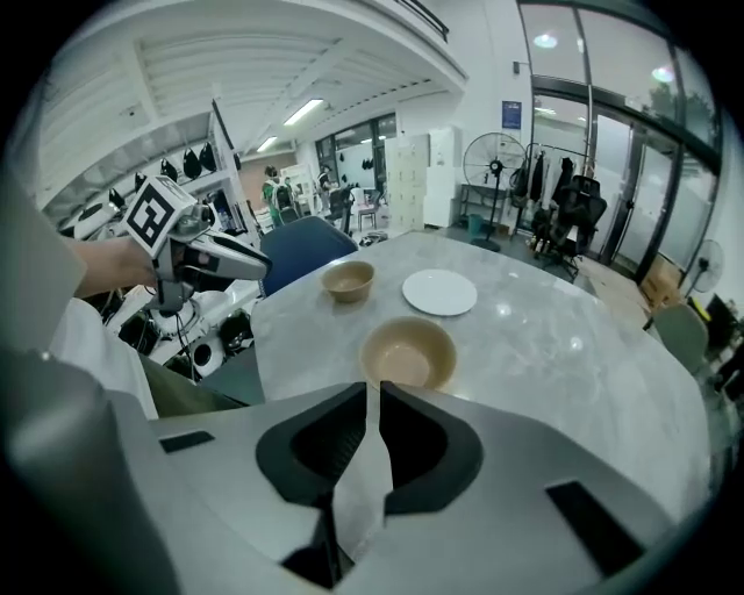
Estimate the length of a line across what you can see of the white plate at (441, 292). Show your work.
Real size ~ 15.6 cm
Opposite edges: (402, 292), (477, 292)
Size in pixels = 477 - 402 = 75 px
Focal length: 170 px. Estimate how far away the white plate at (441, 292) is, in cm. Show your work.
Distance from the camera = focal length * real size / size in pixels = 170 * 15.6 / 75 = 35.4 cm
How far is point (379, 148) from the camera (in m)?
3.417
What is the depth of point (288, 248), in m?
0.663
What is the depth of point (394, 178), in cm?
299.5
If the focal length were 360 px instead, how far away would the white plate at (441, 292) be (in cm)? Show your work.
Distance from the camera = focal length * real size / size in pixels = 360 * 15.6 / 75 = 74.9 cm
